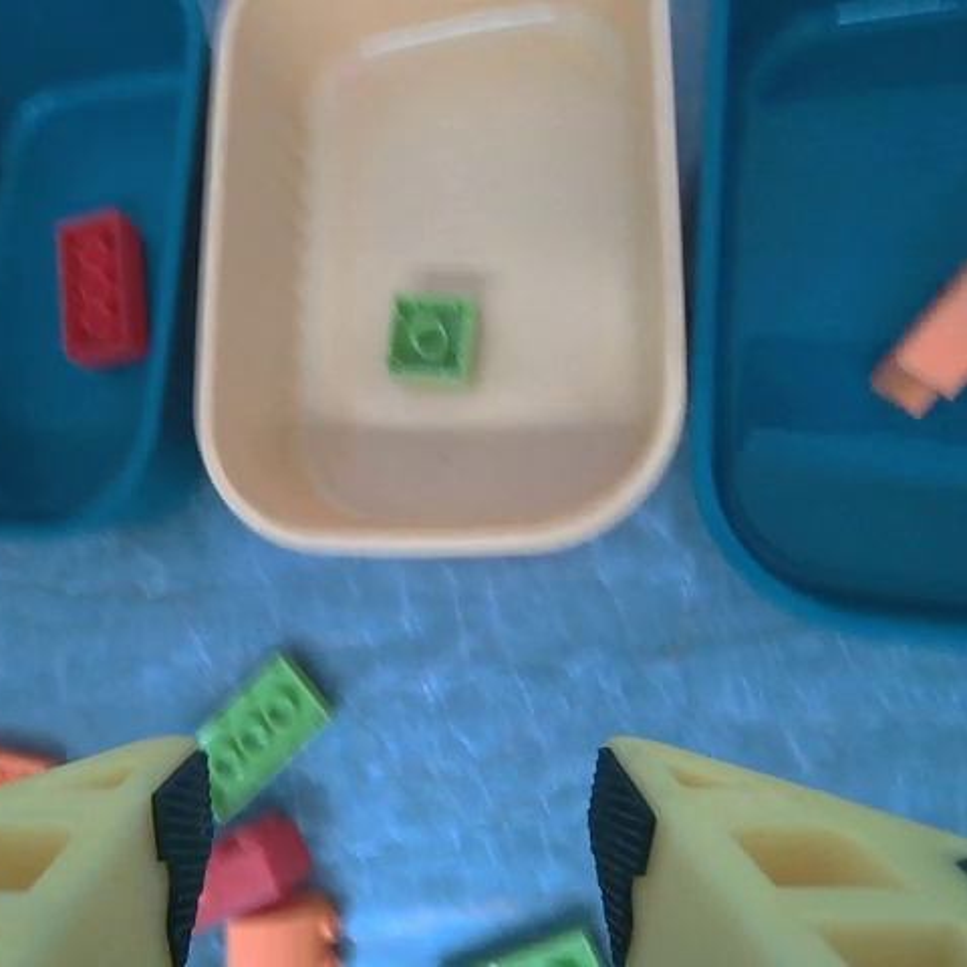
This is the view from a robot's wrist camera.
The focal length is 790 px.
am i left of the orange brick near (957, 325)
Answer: Yes
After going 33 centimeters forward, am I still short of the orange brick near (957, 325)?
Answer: No
